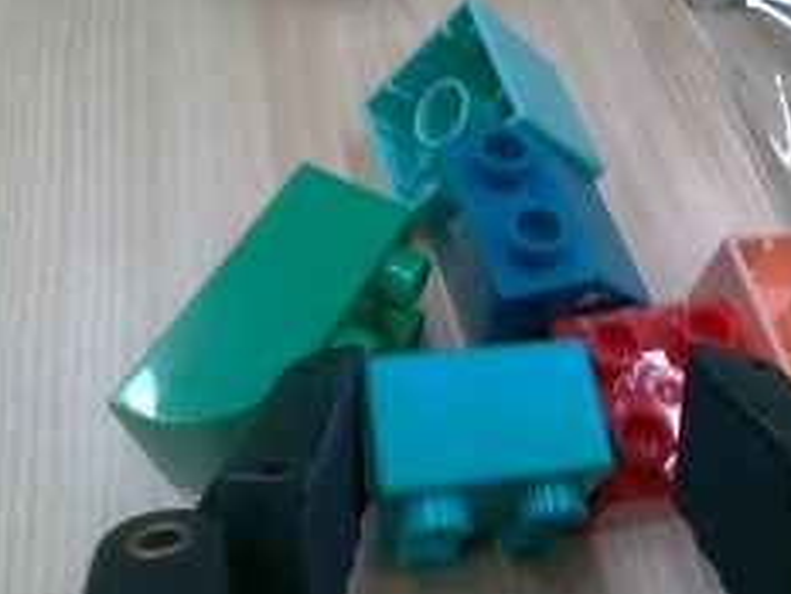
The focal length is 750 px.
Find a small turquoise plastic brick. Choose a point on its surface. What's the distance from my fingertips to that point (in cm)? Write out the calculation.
Where the fingertips would meet: at (518, 392), depth ≈ 11.2 cm
Small turquoise plastic brick: at (489, 425), depth ≈ 9.9 cm
Ahead = object depth - fingertip depth = 9.9 - 11.2 = -1.3 cm
Right of the fingertips ≈ -0.5 cm
Down from the fingertips ≈ 0.4 cm
Distance = √(ahead² + right² + down²) = √((-1.3)² + (-0.5)² + 0.4²) = 1.4 cm
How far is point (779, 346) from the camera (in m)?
0.12
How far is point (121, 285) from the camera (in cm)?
13.9
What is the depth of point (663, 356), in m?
0.12
